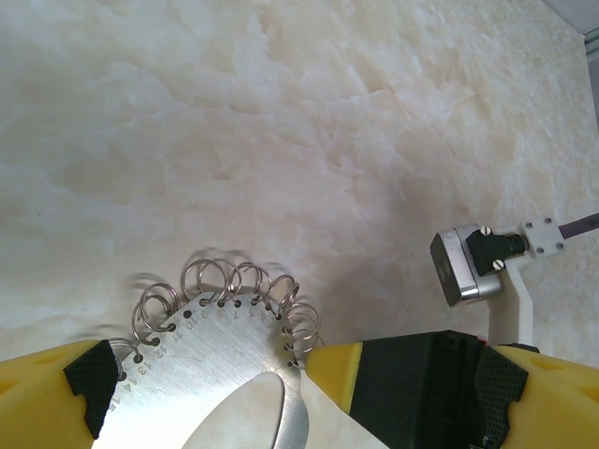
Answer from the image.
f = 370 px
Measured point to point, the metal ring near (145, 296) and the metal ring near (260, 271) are 6.5 cm apart.
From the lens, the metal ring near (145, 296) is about 17.8 cm away.
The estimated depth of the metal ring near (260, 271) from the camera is 21.4 cm.
